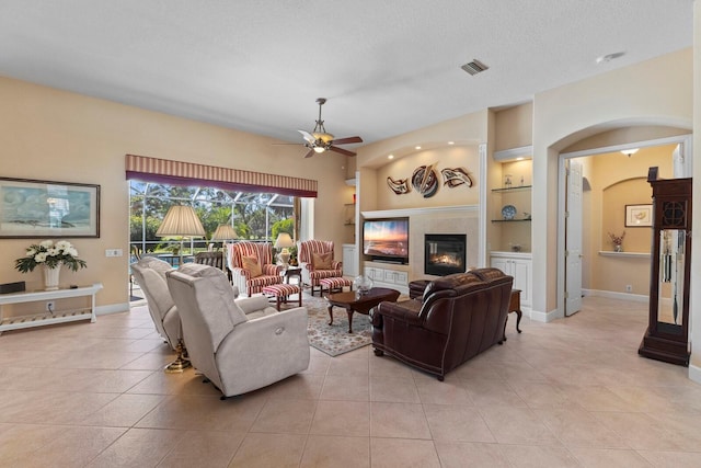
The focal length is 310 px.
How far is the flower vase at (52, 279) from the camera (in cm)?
425.0
